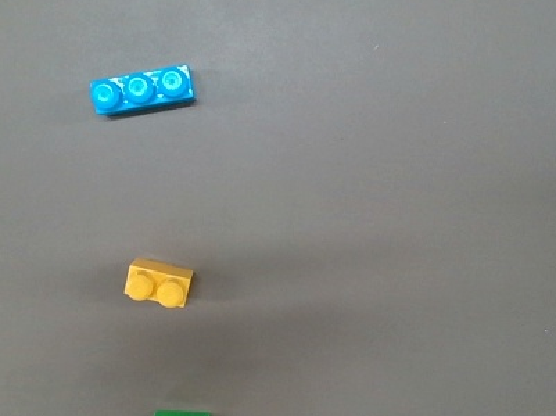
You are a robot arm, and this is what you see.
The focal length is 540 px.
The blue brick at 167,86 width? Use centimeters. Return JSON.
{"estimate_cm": 3.2}
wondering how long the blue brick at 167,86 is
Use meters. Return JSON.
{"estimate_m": 0.094}
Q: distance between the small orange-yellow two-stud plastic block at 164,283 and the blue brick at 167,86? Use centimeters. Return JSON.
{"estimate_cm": 18.8}
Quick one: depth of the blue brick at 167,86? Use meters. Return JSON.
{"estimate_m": 0.494}
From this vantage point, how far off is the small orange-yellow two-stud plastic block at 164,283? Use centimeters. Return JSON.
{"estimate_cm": 53.0}
